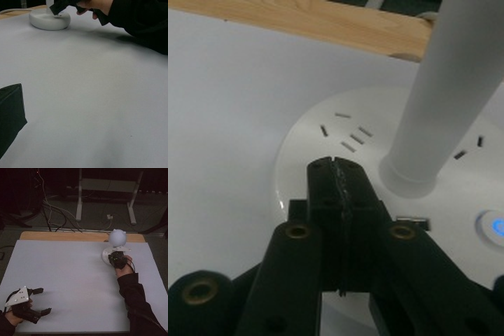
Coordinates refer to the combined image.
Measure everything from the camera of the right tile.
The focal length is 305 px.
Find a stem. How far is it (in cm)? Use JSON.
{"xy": [454, 84], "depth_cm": 8.1}
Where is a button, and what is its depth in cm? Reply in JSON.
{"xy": [500, 227], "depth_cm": 11.6}
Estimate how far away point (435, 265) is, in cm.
6.2
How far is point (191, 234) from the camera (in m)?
0.147
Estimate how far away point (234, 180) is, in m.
0.165
